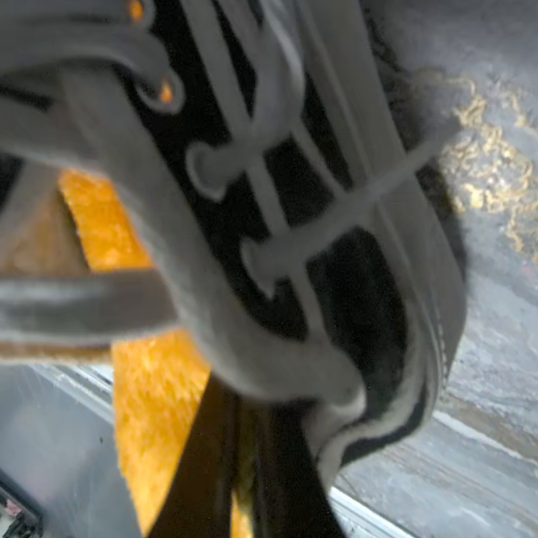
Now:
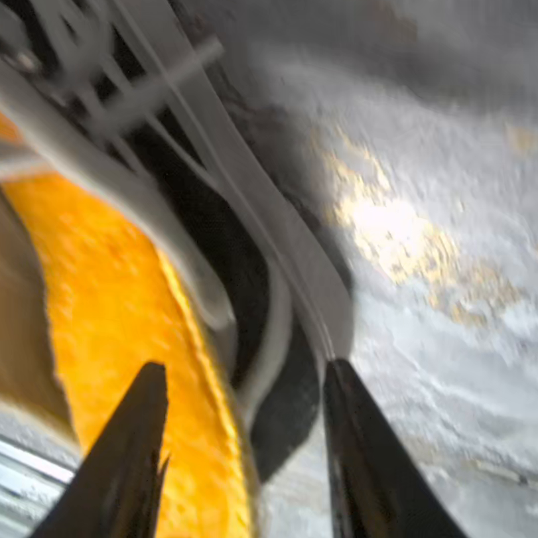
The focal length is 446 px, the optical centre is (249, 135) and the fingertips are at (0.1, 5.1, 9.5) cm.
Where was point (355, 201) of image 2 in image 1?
[517, 189]
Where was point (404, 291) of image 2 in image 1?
out of view
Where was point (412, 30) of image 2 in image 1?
out of view
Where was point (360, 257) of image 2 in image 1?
[507, 249]
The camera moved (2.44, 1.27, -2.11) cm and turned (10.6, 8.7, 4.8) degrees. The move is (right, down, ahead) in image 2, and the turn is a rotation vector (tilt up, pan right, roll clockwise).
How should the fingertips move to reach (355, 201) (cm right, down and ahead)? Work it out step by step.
Same point in image 1: (517, 189)
Lens distortion: small
With the camera's turn undone = (517, 189) rotated by (-10.6, -8.7, -4.8) degrees = (446, 249)
Disparity in x = 446 − 355 = 91 px
Pixels from centre = 446 − 249 = 197 px
Depth = (focal length × move right − pixels from centre × move ahead) / disparity = (446 × 2.44 − 197 × (-2.11)) / 91 = (1088.24 − (-415.67)) / 91 = 1503.91 / 91 = 16.5 cm
Right of the camera ≈ 4.0 cm
Down from the camera ≈ 2.3 cm
From the fingertips = (right, down, depth) − fingertips = (4.0, 2.3, 16.5) − (0.1, 5.1, 9.5) = (3.9, -2.8, 7.0) cm
If I closed now, would that point be between the fingertips? no
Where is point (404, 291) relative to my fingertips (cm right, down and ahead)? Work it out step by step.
Same point in image 1: out of view, so can't triangulate
Depth ≈ 17.1 cm
Right of the camera ≈ 6.0 cm
Down from the camera ≈ 5.6 cm
From the fingertips = (right, down, depth) − fingertips = (6.0, 5.6, 17.1) − (0.1, 5.1, 9.5) = (5.9, 0.5, 7.6) cm
If I closed now, would that point be between the fingertips? no
